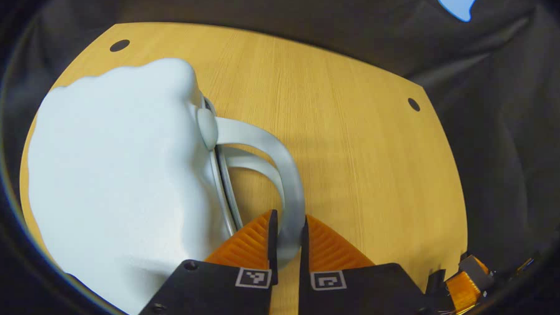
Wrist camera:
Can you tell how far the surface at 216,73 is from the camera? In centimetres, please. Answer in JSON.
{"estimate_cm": 34.5}
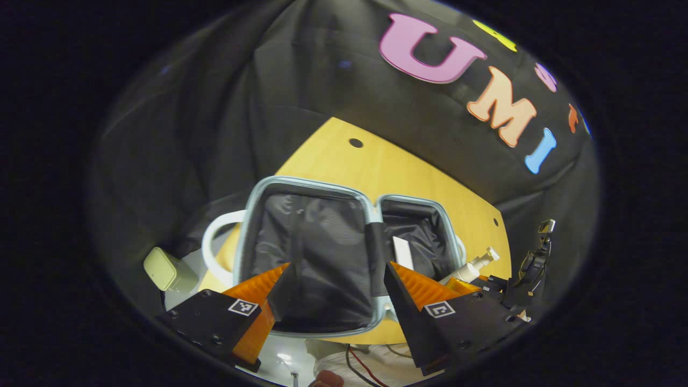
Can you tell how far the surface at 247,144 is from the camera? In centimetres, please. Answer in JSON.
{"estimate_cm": 64.8}
